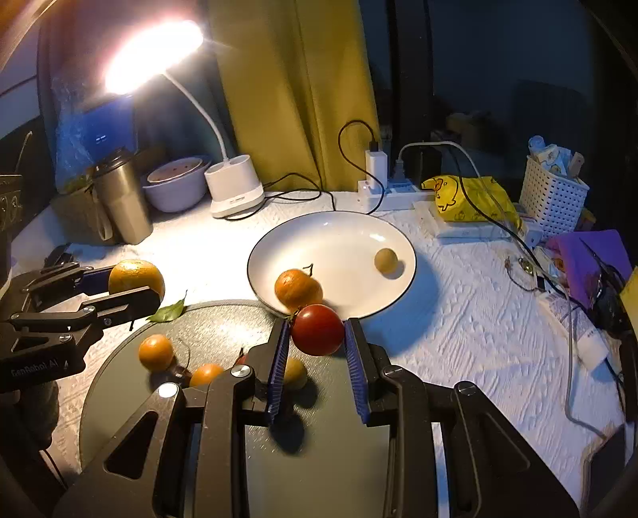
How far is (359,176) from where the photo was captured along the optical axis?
1.356 ft

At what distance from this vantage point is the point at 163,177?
425 millimetres

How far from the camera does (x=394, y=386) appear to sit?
0.227ft

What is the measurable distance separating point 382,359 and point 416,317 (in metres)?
0.148

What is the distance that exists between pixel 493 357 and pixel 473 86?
1.549 feet

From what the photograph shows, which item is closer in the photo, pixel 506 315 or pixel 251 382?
pixel 251 382

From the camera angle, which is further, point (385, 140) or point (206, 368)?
point (385, 140)

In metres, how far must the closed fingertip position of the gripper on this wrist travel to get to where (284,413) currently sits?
0.087

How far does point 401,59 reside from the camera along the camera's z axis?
298mm

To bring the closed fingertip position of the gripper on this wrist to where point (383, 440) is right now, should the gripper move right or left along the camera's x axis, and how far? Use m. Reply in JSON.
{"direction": "right", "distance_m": 0.046}

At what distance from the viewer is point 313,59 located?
0.918 ft

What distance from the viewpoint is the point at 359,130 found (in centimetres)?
35.1

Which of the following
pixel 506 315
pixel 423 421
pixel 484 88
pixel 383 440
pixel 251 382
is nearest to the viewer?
pixel 423 421

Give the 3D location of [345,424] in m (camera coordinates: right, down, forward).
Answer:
(0.021, 0.118, 0.148)

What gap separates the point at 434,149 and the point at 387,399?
0.366m

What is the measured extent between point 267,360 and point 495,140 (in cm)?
58.5

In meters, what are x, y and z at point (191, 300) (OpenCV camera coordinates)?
(-0.145, 0.047, 0.257)

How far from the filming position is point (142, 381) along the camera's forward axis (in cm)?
17.2

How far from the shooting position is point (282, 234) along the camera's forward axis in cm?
30.6

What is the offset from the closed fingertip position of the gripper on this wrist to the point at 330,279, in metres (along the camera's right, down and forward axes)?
(0.014, -0.016, 0.135)

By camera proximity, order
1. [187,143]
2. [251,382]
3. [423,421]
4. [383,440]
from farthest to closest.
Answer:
[187,143] > [383,440] > [251,382] > [423,421]

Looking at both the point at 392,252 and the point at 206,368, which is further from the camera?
the point at 392,252

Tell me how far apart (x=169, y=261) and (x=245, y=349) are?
0.669 feet

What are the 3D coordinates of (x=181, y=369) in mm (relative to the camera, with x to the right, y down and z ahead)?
(-112, 91, 169)

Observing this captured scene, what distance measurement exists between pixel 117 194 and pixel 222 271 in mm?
241

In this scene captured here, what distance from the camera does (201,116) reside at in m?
0.347

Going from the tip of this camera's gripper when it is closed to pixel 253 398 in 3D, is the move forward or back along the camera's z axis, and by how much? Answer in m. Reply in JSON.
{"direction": "back", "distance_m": 0.059}
